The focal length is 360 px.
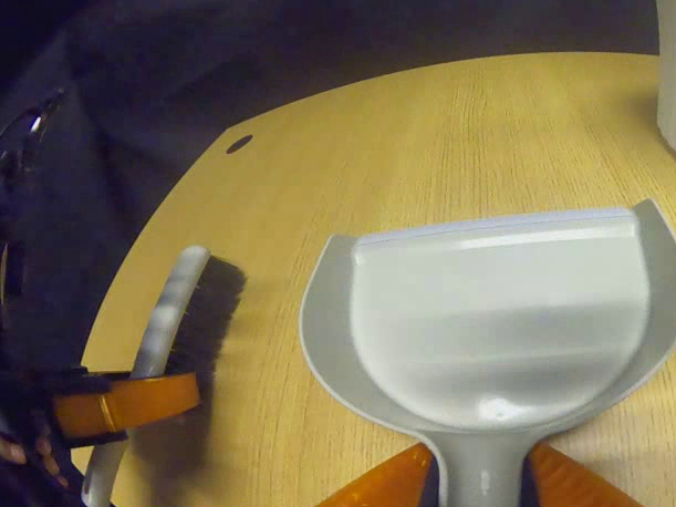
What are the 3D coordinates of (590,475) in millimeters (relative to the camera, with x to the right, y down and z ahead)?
(73, 78, 72)

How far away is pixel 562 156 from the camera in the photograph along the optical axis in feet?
0.805

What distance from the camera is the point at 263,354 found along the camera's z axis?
23.5 centimetres

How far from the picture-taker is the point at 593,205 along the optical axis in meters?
0.198

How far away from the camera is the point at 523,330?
14.7 cm

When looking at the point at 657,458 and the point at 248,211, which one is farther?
the point at 248,211

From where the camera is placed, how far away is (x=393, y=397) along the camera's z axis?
6.12 inches

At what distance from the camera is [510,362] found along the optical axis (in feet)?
0.462

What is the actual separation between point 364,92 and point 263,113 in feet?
0.857

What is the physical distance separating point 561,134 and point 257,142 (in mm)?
443

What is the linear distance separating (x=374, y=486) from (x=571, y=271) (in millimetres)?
142

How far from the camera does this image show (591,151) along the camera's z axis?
0.237 m

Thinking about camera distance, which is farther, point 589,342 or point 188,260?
point 188,260

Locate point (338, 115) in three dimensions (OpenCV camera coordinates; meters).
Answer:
(-0.015, -0.222, 0.493)

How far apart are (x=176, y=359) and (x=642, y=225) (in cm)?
32.8

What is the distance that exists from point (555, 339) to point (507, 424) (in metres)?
0.050

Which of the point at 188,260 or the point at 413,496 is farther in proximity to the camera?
the point at 188,260

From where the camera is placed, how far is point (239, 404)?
0.716ft

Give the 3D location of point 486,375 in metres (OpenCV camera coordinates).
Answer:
(0.064, 0.061, 0.142)

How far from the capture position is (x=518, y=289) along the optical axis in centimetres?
16.1

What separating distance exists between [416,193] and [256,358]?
18.2cm

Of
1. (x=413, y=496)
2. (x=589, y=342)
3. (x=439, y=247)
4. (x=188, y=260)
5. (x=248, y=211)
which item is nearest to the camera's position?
(x=413, y=496)

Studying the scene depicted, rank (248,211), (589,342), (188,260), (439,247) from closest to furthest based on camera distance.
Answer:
(589,342) < (439,247) < (188,260) < (248,211)
